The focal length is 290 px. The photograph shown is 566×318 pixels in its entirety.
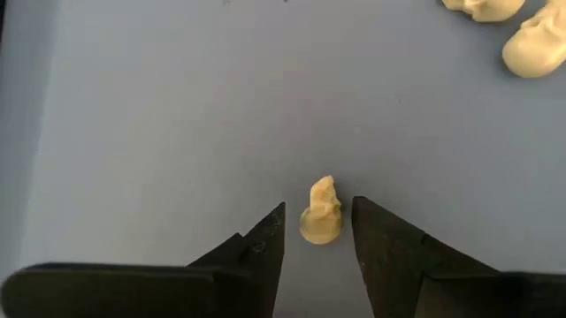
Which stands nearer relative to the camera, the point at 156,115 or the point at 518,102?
the point at 518,102

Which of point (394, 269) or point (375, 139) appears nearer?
point (394, 269)

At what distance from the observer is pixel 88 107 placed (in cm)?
12.8

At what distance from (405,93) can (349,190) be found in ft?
0.136

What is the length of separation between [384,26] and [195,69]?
7.6 cm

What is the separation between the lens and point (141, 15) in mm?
122

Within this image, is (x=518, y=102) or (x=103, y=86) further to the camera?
(x=103, y=86)

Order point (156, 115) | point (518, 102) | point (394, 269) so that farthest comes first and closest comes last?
point (156, 115) → point (518, 102) → point (394, 269)

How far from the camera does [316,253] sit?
113 millimetres

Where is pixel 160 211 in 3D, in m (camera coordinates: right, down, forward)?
(-0.054, 0.022, 0.124)

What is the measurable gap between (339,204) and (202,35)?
0.287 ft

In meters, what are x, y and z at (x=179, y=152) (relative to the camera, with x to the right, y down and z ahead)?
(-0.045, -0.004, 0.121)

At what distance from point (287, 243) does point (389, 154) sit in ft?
0.173

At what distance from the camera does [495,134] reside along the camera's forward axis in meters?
0.100

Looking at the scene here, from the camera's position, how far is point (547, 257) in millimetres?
99

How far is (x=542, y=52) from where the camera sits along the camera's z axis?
88mm

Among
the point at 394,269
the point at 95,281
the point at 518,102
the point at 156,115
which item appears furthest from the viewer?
the point at 156,115

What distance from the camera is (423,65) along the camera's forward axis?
103 mm

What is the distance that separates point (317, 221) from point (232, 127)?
5.0cm

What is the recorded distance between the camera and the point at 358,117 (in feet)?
0.355

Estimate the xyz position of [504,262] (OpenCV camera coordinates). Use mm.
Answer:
(79, 36, 102)

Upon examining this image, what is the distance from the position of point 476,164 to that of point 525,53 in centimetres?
3.8

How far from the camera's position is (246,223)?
0.118 m
